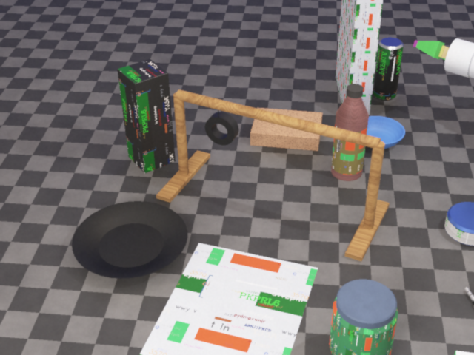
Distance from the plate at pixel (129, 239) to the jar at pixel (364, 319)?
Answer:
0.46 m.
Which is at less depth: the plate at pixel (129, 239) or the box at pixel (285, 134)?
Answer:
The plate.
Checking: how far is pixel (252, 209) from my camera right now?
Answer:
1.30 m.
If I'm looking through this camera, how far away is the jar at pixel (364, 319)?
Answer:
0.95 m.
